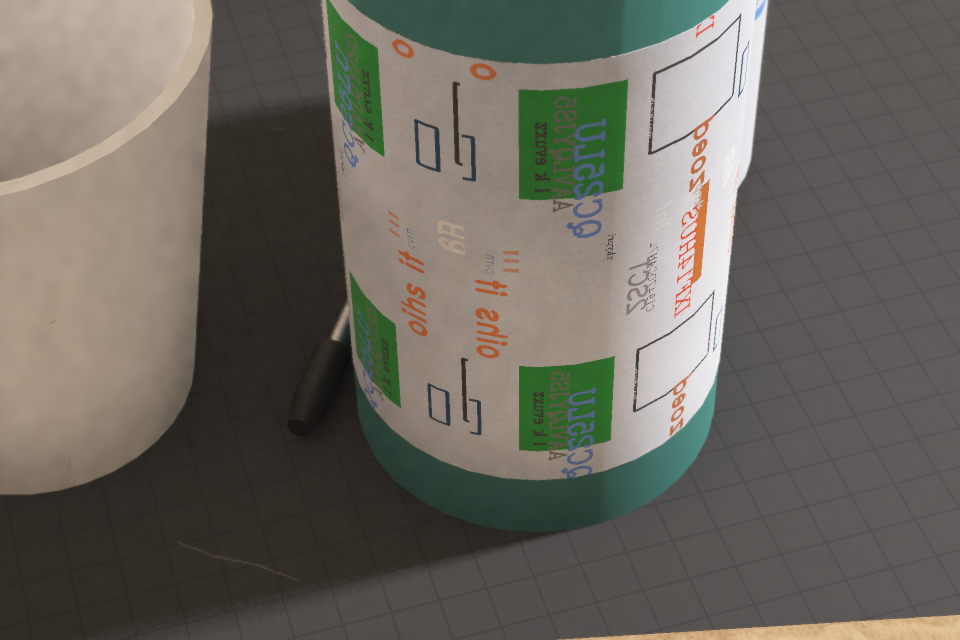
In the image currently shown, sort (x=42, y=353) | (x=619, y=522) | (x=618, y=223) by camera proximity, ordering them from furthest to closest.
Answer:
(x=619, y=522), (x=42, y=353), (x=618, y=223)

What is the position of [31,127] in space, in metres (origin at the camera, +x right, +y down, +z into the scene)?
(-0.087, -0.037, 0.396)

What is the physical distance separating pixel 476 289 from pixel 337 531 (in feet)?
0.220

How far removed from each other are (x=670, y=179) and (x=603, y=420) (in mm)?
53

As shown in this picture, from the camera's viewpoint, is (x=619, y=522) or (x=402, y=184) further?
(x=619, y=522)

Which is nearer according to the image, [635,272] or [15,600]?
[635,272]

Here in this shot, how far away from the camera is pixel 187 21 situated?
1.154 feet

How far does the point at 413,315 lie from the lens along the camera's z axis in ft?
1.119

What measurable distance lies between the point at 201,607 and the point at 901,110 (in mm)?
195

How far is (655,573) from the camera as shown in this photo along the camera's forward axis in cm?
36.5

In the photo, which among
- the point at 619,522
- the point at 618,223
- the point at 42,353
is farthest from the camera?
the point at 619,522

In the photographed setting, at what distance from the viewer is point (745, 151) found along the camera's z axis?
42.2 centimetres

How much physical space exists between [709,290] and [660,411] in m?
0.024

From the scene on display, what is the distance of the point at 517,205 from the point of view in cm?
31.3

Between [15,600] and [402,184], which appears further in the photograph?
[15,600]

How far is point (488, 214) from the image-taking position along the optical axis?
0.316m

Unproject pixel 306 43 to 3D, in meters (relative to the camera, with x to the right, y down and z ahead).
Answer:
(-0.040, -0.064, 0.471)

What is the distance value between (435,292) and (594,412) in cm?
3.8

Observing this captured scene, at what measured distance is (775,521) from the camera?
1.222 ft

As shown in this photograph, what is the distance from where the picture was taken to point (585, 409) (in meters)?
0.349

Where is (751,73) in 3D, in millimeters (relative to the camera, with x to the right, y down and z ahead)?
(54, -49, 405)

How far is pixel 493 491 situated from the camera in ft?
1.197

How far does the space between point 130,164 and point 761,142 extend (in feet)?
0.554
